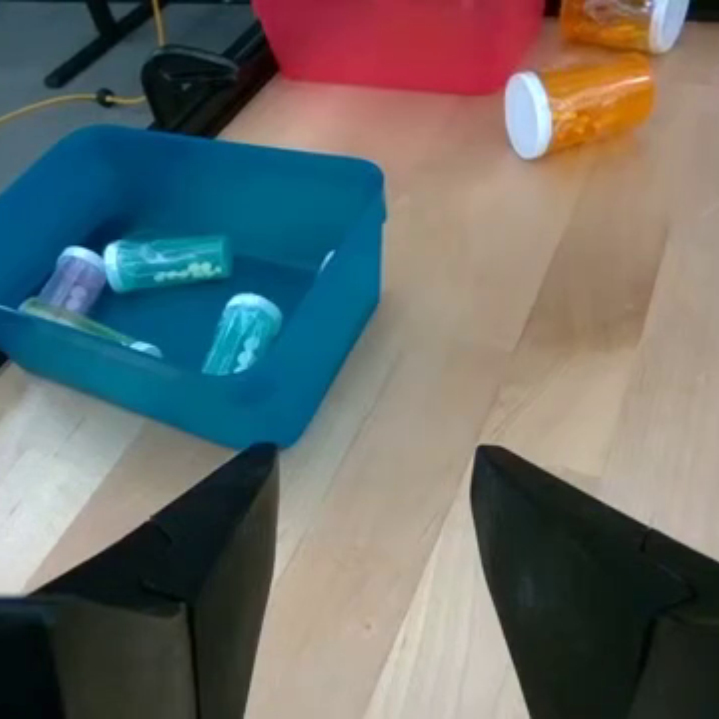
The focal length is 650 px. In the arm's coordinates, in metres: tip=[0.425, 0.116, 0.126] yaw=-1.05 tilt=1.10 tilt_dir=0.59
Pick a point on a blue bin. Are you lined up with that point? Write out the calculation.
Blue bin: pixel (124, 182)
Going straight down, the gripper lands at: (416, 705)
Offset right in the image ≈ -0.133 m
Offset up in the image ≈ 0.259 m
Image right, in the arm's axes = (cos(yaw), sin(yaw)) = (cos(-1.05), sin(-1.05)) = (0.498, -0.867)
Image up, in the arm's axes = (-sin(yaw), cos(yaw)) = (0.867, 0.498)
Move = offset right × image right + offset up × image up = -0.133 × (0.498, -0.867) + 0.259 × (0.867, 0.498) = (0.158, 0.244) m
Goal = tip + move = (0.425, 0.116) + (0.158, 0.244) = (0.583, 0.360) m
Length of the move = √(0.158² + 0.244²) = 0.291 m
Lined up (within 0.02 m)? 0.291 ≥ 0.02, so no
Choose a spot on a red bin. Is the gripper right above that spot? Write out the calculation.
Red bin: pixel (444, 46)
Going straight down, the gripper lands at: (416, 705)
Offset right in the image ≈ 0.057 m
Offset up in the image ≈ 0.353 m
Image right, in the arm's axes = (cos(yaw), sin(yaw)) = (cos(-1.05), sin(-1.05)) = (0.498, -0.867)
Image up, in the arm's axes = (-sin(yaw), cos(yaw)) = (0.867, 0.498)
Move = offset right × image right + offset up × image up = 0.057 × (0.498, -0.867) + 0.353 × (0.867, 0.498) = (0.334, 0.126) m
Goal = tip + move = (0.425, 0.116) + (0.334, 0.126) = (0.759, 0.242) m
Length of the move = √(0.334² + 0.126²) = 0.357 m
Lined up (within 0.02 m)? 0.357 ≥ 0.02, so no
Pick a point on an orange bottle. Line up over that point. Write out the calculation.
Orange bottle: pixel (582, 102)
Going straight down, the gripper lands at: (416, 705)
Offset right in the image ≈ 0.120 m
Offset up in the image ≈ 0.276 m
Image right, in the arm's axes = (cos(yaw), sin(yaw)) = (cos(-1.05), sin(-1.05)) = (0.498, -0.867)
Image up, in the arm's axes = (-sin(yaw), cos(yaw)) = (0.867, 0.498)
Move = offset right × image right + offset up × image up = 0.120 × (0.498, -0.867) + 0.276 × (0.867, 0.498) = (0.299, 0.033) m
Goal = tip + move = (0.425, 0.116) + (0.299, 0.033) = (0.724, 0.149) m
Length of the move = √(0.299² + 0.033²) = 0.301 m
Lined up to begin with (within 0.02 m)? 0.301 ≥ 0.02, so no
